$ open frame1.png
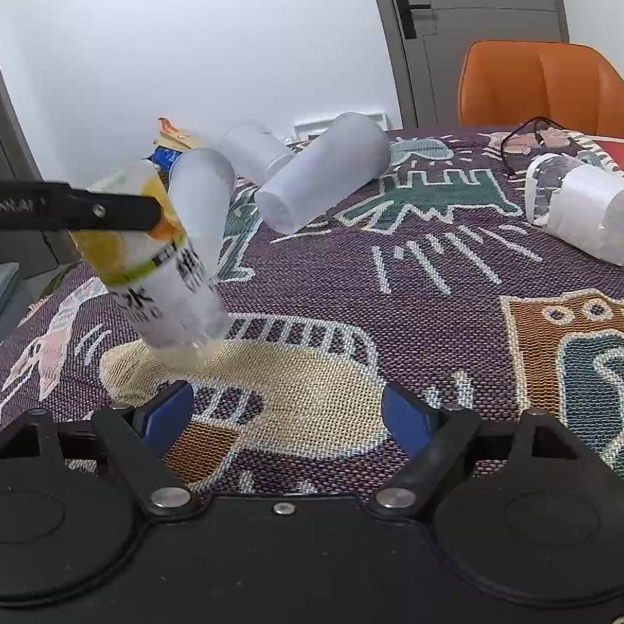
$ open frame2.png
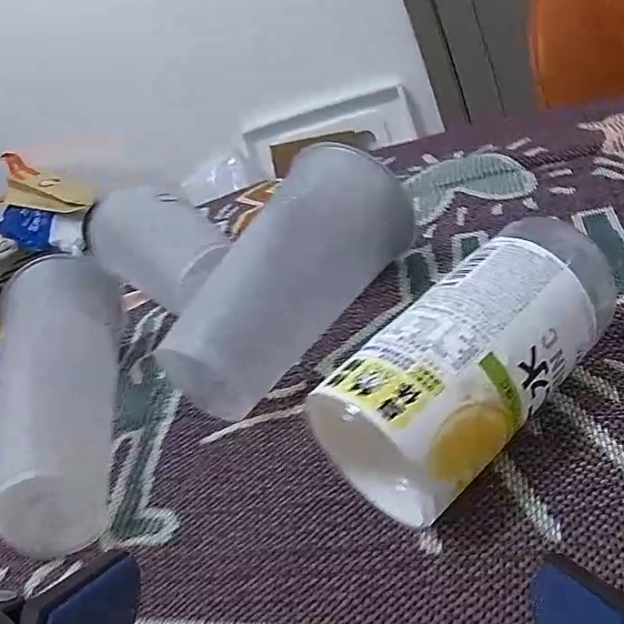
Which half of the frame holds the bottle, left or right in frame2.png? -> right
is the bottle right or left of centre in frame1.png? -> left
